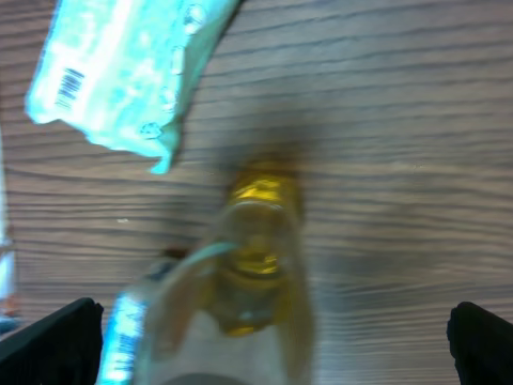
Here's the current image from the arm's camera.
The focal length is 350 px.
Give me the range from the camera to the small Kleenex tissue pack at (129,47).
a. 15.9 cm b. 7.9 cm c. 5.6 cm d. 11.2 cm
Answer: a.
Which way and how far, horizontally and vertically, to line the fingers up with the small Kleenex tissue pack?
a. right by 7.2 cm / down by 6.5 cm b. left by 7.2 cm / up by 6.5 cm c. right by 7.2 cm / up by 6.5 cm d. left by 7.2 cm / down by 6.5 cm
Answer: b.
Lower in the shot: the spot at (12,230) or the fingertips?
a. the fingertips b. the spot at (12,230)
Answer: a.
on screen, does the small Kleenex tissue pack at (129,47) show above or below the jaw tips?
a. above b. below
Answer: a.
